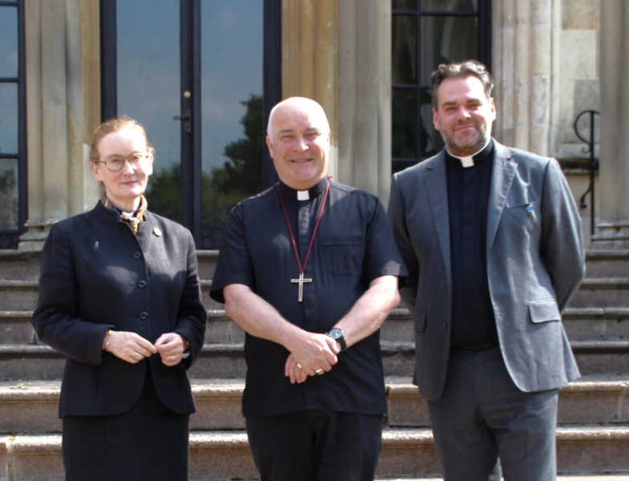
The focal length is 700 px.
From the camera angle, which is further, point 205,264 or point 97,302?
point 205,264

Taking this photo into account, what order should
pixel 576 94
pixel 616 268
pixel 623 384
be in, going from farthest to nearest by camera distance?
pixel 576 94, pixel 616 268, pixel 623 384

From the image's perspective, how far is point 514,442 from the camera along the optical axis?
7.86ft

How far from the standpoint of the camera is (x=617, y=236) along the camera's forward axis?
5.52 m

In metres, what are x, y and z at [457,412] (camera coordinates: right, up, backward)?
(0.51, -0.61, -2.49)

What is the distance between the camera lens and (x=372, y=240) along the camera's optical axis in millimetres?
2488

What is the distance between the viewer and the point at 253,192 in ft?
20.9

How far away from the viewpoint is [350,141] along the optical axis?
573 cm

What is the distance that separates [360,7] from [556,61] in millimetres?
1765

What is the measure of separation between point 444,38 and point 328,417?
4.83m

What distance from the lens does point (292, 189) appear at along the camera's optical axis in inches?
101

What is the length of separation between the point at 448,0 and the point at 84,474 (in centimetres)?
539

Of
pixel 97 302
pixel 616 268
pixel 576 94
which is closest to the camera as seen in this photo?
pixel 97 302

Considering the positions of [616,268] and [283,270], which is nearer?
[283,270]

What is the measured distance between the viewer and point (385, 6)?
227 inches

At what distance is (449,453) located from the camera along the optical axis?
251 centimetres

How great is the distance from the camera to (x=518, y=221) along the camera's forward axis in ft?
8.14

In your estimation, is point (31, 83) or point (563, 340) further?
point (31, 83)

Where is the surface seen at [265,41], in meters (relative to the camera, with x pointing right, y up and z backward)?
(-0.44, 1.81, -6.33)

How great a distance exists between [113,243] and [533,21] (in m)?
4.58

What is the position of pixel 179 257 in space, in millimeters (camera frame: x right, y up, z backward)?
(-500, -64, -2572)

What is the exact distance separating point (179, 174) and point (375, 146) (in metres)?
1.85

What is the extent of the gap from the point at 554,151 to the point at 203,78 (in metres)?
3.17
